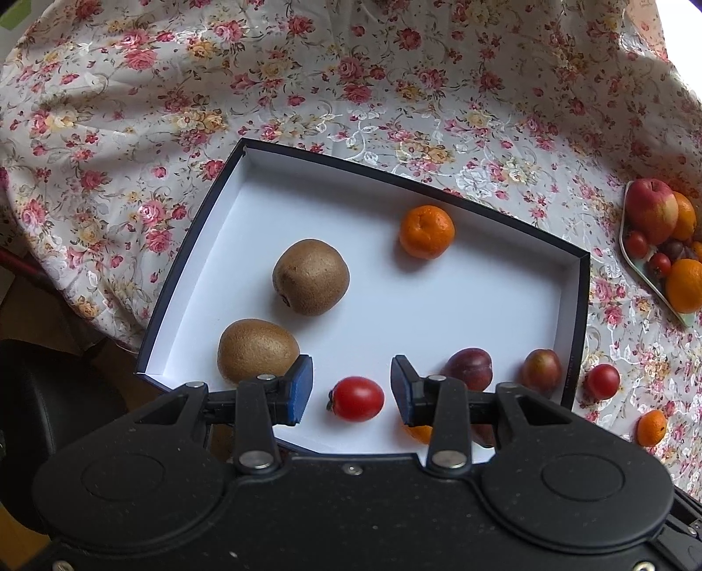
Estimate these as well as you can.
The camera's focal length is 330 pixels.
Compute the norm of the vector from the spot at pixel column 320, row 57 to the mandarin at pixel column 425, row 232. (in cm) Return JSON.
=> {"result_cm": 22.5}
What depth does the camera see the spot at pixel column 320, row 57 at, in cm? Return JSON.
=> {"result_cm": 28.4}
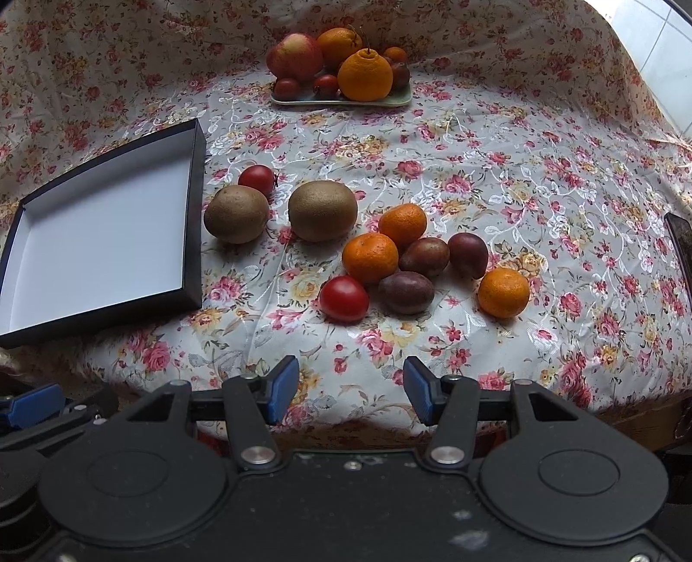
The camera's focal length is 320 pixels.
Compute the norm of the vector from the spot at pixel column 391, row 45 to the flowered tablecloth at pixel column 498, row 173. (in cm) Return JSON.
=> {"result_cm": 27.2}
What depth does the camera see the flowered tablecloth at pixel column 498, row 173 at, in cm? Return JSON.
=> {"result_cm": 31.4}
